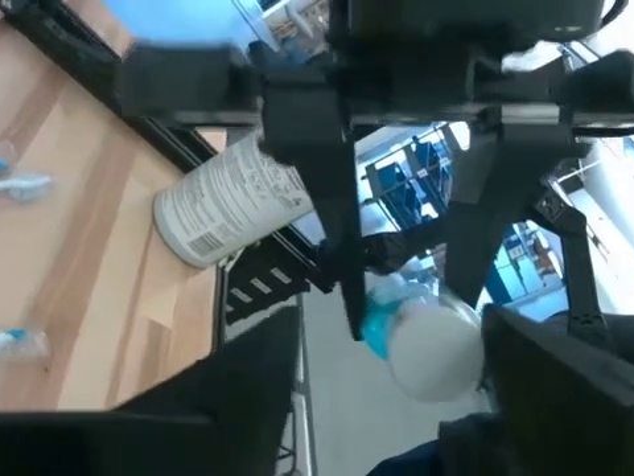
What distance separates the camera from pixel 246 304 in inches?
30.68

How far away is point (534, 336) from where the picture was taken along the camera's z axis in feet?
0.264

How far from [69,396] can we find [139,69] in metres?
0.282

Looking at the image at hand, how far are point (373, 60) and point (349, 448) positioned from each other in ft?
8.020

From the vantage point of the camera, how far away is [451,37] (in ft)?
0.395

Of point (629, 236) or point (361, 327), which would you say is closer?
point (361, 327)

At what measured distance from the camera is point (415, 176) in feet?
14.988

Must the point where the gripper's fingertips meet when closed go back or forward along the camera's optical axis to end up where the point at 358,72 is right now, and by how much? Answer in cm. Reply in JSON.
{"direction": "forward", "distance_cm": 2.5}

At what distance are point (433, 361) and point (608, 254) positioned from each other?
512.2cm

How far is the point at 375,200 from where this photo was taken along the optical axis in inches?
186.78

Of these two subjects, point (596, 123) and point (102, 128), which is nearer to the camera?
point (596, 123)

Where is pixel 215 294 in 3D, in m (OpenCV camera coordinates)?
(-0.119, 0.067, 0.522)

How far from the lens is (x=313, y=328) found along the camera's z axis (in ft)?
8.513

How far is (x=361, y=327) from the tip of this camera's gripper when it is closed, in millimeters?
44

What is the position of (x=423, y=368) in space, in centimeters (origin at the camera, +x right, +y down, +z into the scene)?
(2.5, 3.1, 9.9)

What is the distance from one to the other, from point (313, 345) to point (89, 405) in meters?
2.210

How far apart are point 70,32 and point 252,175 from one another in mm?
255

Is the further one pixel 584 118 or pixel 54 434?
pixel 584 118

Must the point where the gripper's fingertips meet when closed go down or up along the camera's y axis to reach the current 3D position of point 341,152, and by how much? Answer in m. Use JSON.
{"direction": "up", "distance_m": 0.046}

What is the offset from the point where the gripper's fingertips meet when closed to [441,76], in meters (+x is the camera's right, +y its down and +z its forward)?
(0.017, -0.068, 0.016)

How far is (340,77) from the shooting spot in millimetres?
133

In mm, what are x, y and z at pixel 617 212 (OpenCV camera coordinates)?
(3103, -267, 4126)

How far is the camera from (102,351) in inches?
14.11

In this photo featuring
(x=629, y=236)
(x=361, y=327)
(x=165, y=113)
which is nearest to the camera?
(x=165, y=113)

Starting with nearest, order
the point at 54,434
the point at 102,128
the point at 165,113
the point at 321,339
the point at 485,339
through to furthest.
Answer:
the point at 54,434 → the point at 485,339 → the point at 165,113 → the point at 102,128 → the point at 321,339

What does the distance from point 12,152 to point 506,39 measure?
1.306 ft

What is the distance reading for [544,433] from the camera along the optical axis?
0.075 meters
